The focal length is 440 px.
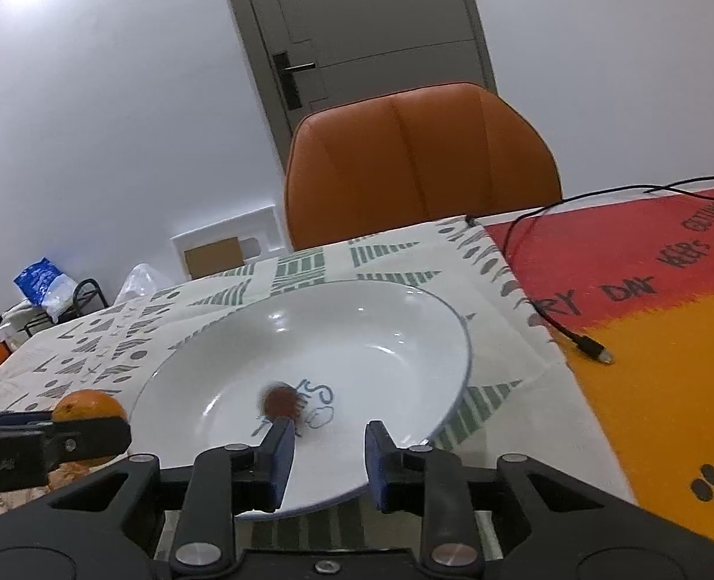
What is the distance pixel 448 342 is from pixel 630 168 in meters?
0.947

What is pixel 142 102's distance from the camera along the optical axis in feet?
4.966

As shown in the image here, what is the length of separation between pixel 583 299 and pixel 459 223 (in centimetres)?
20.6

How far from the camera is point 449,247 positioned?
1.418ft

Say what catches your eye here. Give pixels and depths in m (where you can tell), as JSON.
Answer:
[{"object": "cable", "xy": [590, 347]}, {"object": "brown fruit", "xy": [280, 400], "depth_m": 0.262}]

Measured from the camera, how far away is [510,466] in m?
0.083

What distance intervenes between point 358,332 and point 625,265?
250 mm

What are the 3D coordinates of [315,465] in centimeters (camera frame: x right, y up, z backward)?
(-2.1, -9.3, -21.9)

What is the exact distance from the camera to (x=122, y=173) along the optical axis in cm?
162.8

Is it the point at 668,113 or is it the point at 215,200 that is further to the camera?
the point at 215,200

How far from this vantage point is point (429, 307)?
0.275 m

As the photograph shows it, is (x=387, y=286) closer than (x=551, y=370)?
No

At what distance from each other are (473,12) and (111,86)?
1.483 m

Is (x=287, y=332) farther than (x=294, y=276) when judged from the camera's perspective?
No

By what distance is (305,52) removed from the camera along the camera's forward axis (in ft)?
4.854

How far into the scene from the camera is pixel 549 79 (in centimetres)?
112.7

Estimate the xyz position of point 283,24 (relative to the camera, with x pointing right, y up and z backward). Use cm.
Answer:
(-25.7, 101.9, -142.6)

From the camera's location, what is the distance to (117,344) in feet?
1.405
